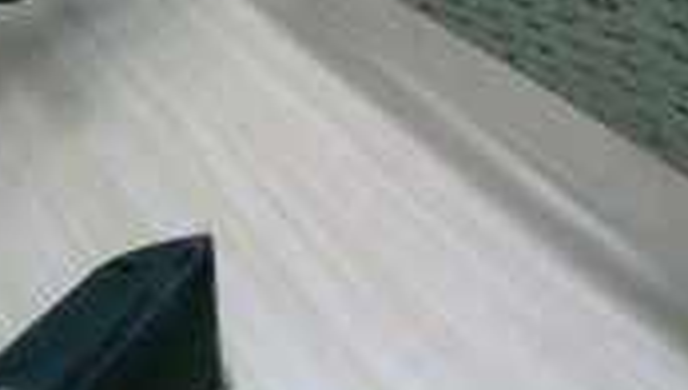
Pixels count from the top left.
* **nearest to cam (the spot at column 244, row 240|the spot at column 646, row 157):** spot at column 646, row 157
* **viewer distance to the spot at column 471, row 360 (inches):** 10.4
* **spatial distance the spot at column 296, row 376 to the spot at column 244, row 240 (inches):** 2.6
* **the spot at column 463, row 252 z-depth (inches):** 11.2
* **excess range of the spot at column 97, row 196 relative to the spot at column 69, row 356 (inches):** 12.8
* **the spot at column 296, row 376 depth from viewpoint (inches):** 11.6
